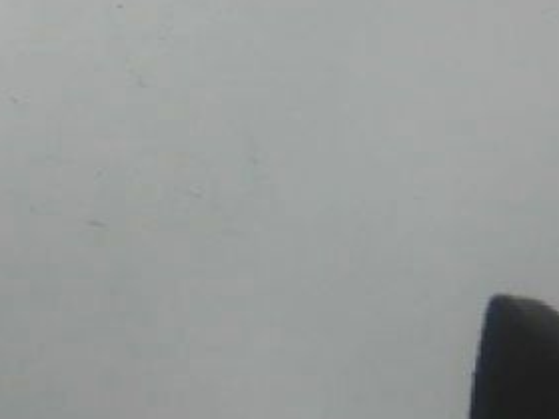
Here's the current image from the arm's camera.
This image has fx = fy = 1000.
Query: Estimate the distance from the camera to the spot at pixel [322, 222]. In meters, please. Just the number.
Result: 0.424
Query: What is the distance between the camera and the spot at pixel [308, 254]? In meters, please. Just the number.
Result: 0.414
Query: Guess how far the spot at pixel [506, 188] is from the lens. In meters, please. Just the number.
Result: 0.436
Query: Say the depth of the spot at pixel [238, 54]. In meters, please. Just the number.
Result: 0.477
Query: The spot at pixel [542, 132] vs the spot at pixel [340, 394], which is nearer the lens?
Result: spot at pixel [340, 394]
Query: How far is the spot at pixel [308, 254] located from the spot at pixel [506, 188]? In meters, please. Just the number.
Result: 0.091
